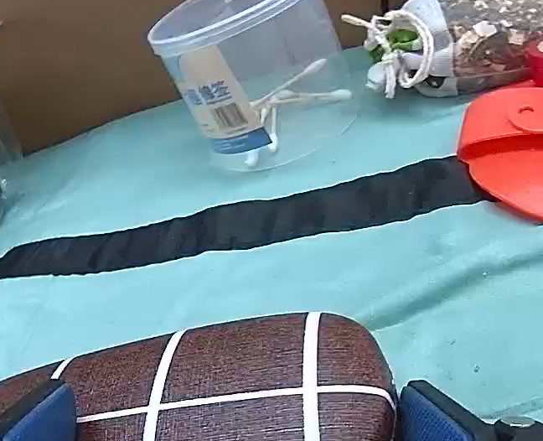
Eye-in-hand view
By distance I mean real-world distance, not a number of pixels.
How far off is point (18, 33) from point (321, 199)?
~273 millimeters
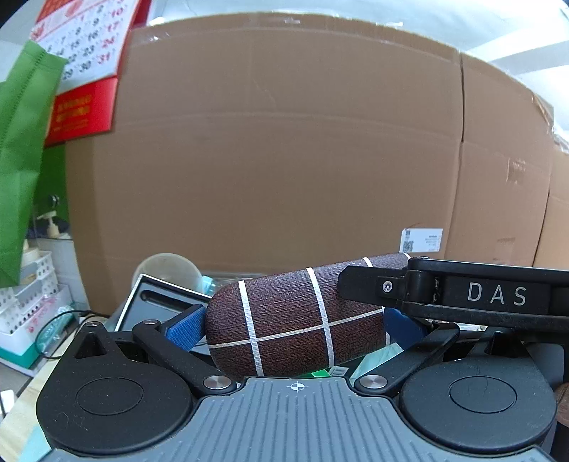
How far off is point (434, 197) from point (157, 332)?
~409 millimeters
